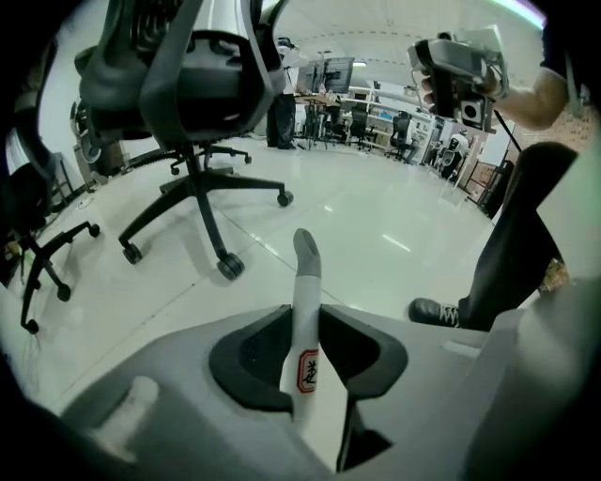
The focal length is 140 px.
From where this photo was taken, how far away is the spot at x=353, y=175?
Somewhere near 1.132 m.

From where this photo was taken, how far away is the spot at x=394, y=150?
Somewhere near 2.852 m.

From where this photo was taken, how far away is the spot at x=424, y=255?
Somewhere near 0.491 m.

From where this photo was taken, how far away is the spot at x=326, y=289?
Somewhere near 0.354 m.

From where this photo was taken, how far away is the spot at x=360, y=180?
Somewhere near 1.040 m.

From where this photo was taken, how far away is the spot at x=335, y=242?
Somewhere near 0.486 m.

